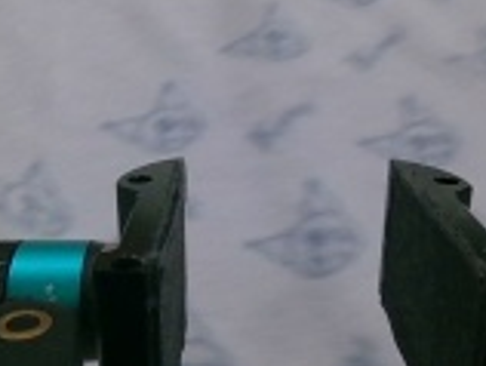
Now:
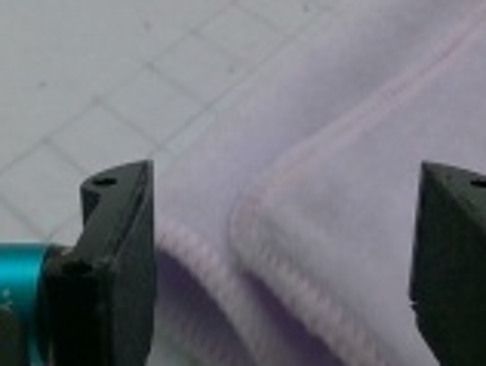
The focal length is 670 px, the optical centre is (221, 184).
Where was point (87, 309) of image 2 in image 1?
on the gripper
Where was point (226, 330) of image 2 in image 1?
out of view
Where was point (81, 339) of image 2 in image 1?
on the gripper
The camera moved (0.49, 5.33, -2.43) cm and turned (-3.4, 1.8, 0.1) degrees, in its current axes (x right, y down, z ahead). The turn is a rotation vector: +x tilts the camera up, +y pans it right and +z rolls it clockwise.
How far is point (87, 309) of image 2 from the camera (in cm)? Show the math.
Match in image 1: it moves with the camera, so can't triangulate
Depth by eye ≈ 7.3 cm
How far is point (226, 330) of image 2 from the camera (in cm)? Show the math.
Match in image 1: out of view, so can't triangulate
Depth by eye ≈ 13.6 cm
